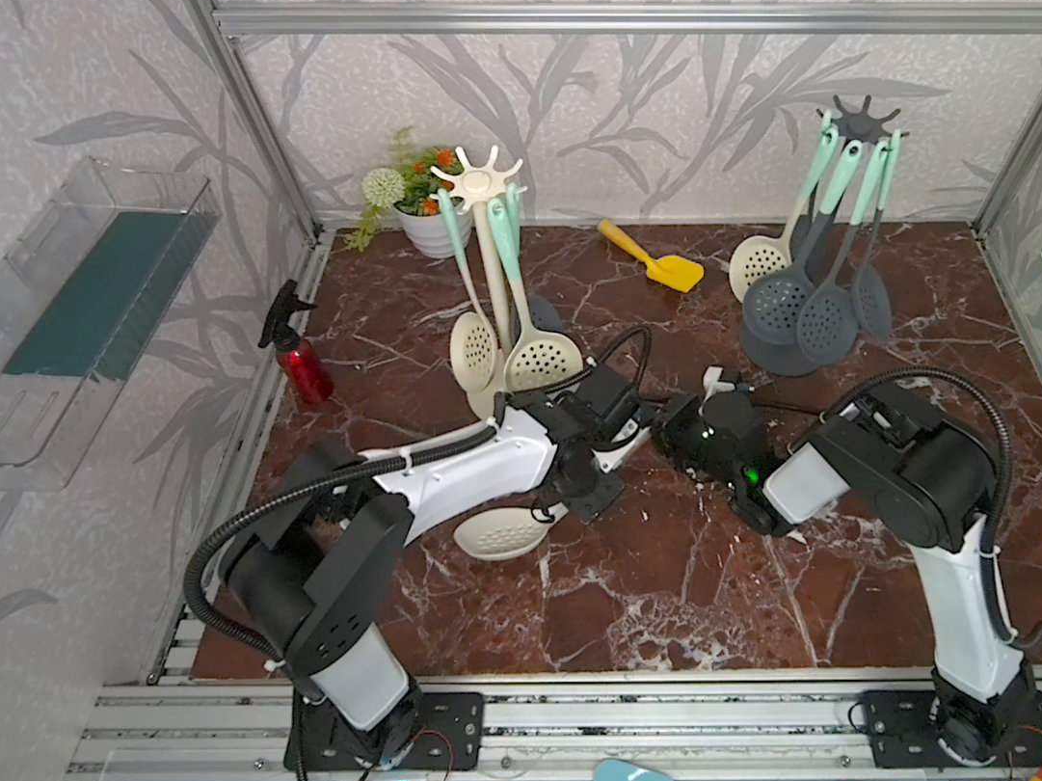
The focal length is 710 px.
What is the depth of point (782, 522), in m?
0.760
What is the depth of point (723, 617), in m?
0.827
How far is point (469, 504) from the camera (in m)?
0.563
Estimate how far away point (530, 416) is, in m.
0.642
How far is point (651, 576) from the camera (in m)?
0.859
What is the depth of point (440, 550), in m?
0.877
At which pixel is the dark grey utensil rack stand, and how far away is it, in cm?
(865, 125), 77.2 cm
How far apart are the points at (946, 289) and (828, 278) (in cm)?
37.5
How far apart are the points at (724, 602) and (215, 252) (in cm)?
83.1
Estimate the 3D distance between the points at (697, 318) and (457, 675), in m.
0.582
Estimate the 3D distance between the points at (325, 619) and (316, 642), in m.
0.018
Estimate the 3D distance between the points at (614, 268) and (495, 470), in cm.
63.6
